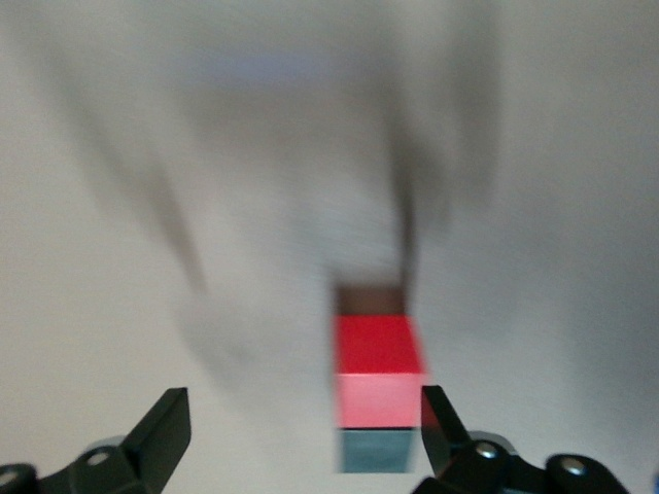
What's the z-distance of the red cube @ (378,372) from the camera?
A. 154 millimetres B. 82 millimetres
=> A. 154 millimetres
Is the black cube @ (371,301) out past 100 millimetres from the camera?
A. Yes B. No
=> A. Yes
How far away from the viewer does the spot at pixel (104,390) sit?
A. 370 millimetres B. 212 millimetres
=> B. 212 millimetres
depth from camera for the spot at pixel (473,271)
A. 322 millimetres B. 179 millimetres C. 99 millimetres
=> B. 179 millimetres
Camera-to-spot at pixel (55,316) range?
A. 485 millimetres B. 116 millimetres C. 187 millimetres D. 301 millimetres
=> C. 187 millimetres
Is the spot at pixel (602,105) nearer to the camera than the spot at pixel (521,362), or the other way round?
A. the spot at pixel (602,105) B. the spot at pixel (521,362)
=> A. the spot at pixel (602,105)
